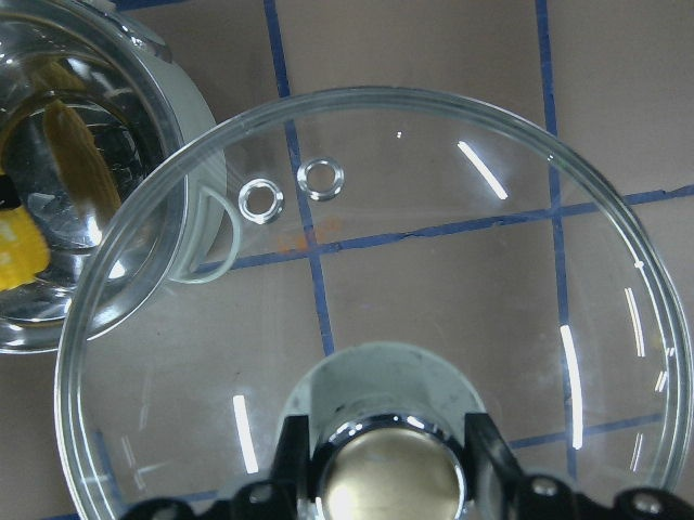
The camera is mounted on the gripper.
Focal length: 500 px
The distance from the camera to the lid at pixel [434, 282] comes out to 48.8 centimeters.
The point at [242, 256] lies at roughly 47.2 centimeters from the camera.
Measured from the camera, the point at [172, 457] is 51.1 centimeters away.
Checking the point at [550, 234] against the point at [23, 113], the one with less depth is the point at [23, 113].
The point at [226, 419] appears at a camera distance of 50.7 centimeters.
